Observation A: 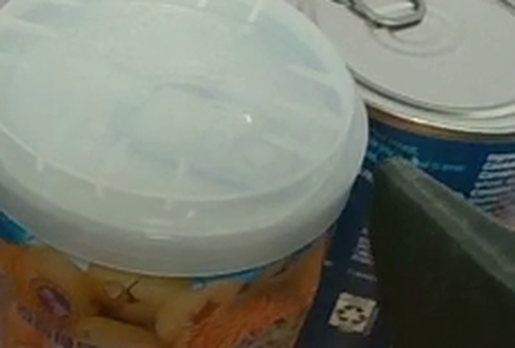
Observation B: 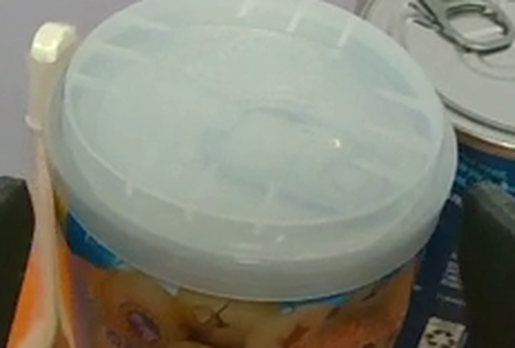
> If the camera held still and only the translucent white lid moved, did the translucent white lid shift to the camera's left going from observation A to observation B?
no
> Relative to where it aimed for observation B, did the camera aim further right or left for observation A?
right
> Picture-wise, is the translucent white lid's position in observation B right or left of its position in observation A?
right
